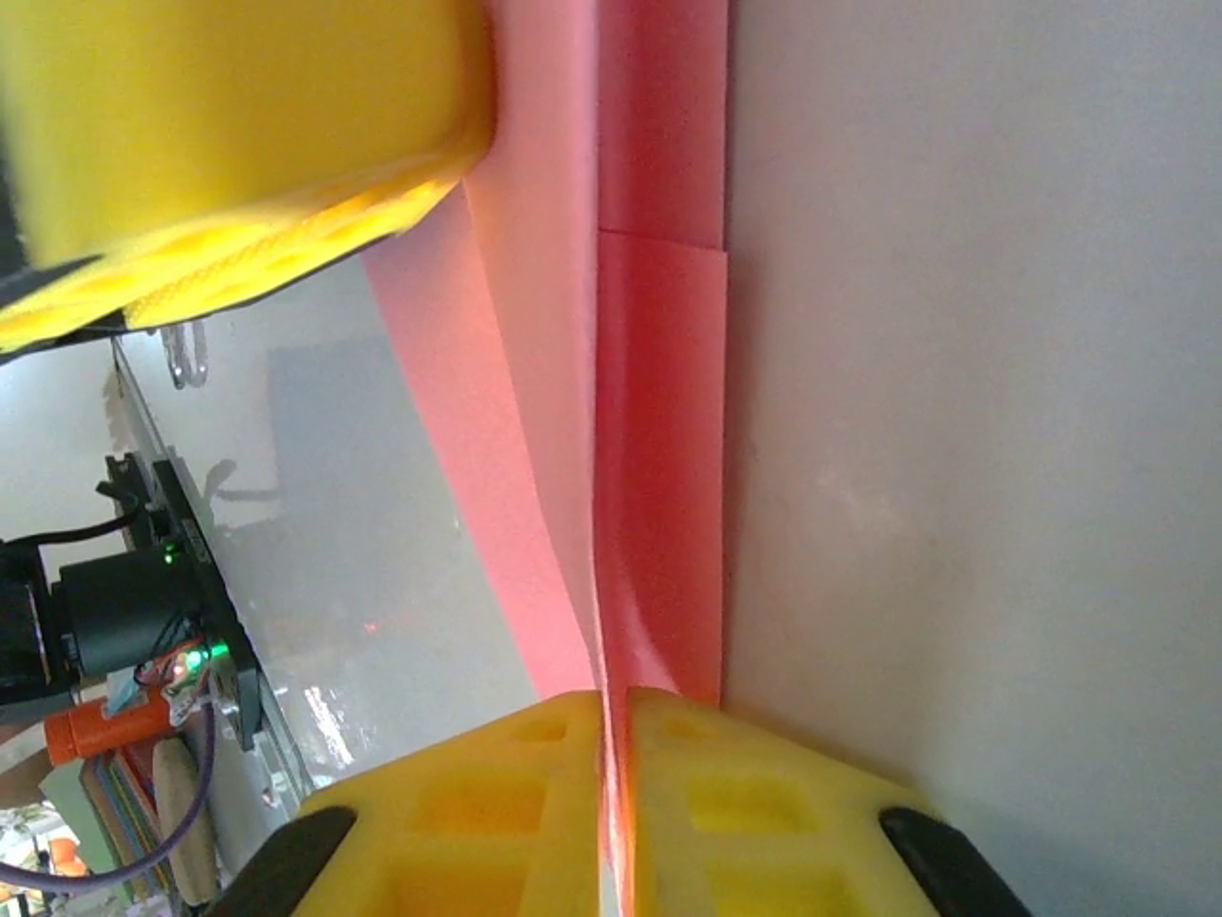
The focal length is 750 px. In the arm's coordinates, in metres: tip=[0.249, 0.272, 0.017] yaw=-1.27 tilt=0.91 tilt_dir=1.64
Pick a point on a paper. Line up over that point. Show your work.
Paper: pixel (659, 383)
Going straight down, the gripper lands at: (659, 706)
Gap right in the picture ≈ 0.003 m
Gap up in the picture ≈ 0.044 m
Picture right, in the arm's axes = (cos(yaw), sin(yaw)) = (cos(-1.27), sin(-1.27)) = (0.296, -0.955)
Picture up, in the arm's axes = (-sin(yaw), cos(yaw)) = (0.955, 0.296)
Move = gap right × picture right + gap up × picture up = 0.003 × (0.296, -0.955) + 0.044 × (0.955, 0.296) = (0.043, 0.010) m
Target = tip + move = (0.249, 0.272) + (0.043, 0.010) = (0.292, 0.282) m
Length of the move = √(0.043² + 0.010²) = 0.044 m
Lined up already (within 0.02 m)? 0.044 ≥ 0.02, so no
